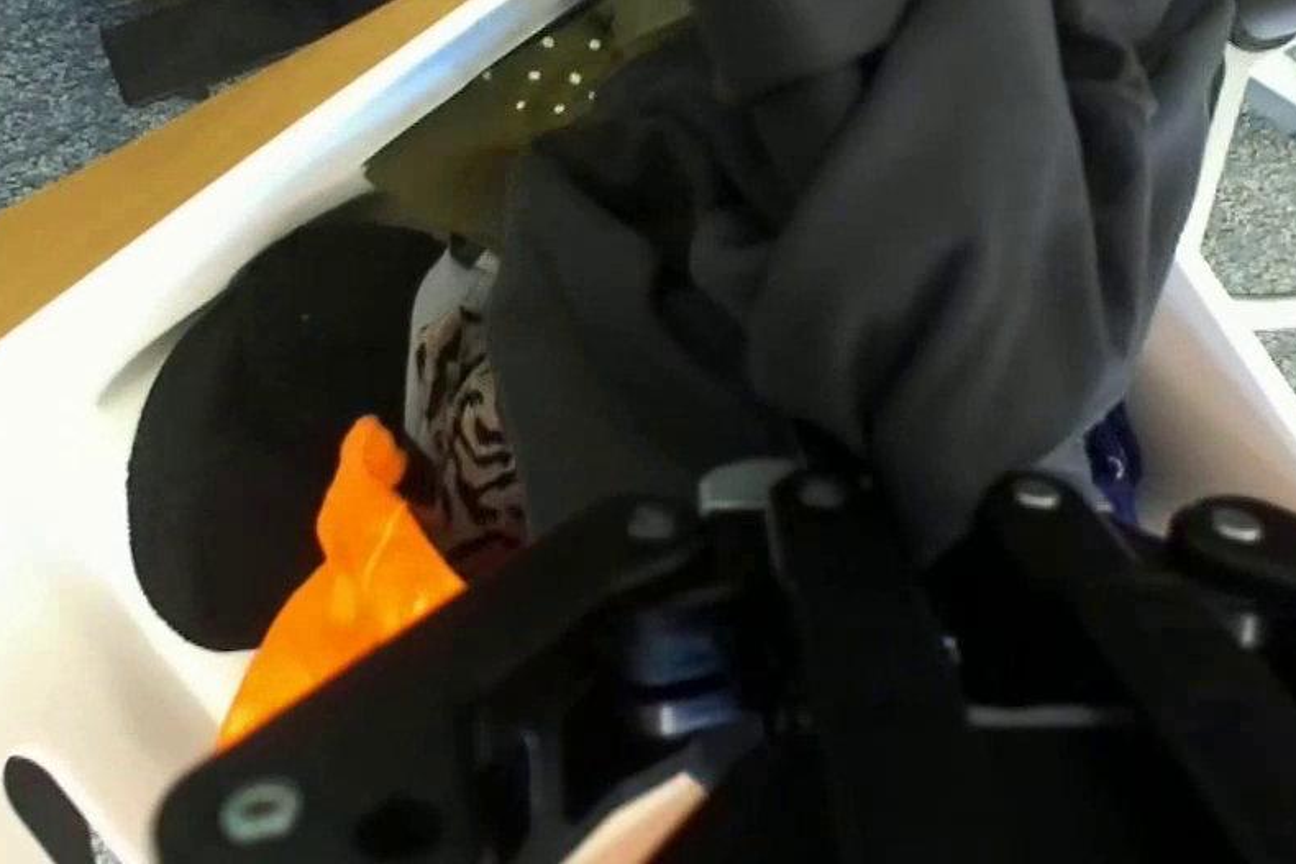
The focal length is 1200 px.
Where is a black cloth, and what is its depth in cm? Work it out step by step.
Pixel: (282, 366)
Edge pixels: (151, 602), (391, 226)
Size in the image = sqrt((391 - 151)**2 + (602 - 226)**2) = 446 px
Real size ~ 16.0 cm
Distance = focal length * real size / size in the image = 1200 * 16.0 / 446 = 43.0 cm
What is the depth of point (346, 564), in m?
0.373
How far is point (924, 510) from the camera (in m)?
0.129
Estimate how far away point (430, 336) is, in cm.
42.1
